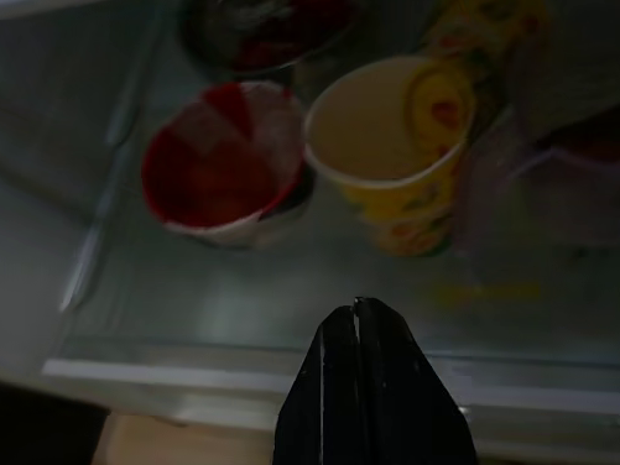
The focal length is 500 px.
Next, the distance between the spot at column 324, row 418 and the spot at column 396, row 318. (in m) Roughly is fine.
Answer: Roughly 0.03 meters.
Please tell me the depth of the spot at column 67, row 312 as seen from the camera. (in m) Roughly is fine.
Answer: Roughly 0.41 meters.
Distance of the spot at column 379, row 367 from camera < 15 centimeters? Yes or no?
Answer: Yes.
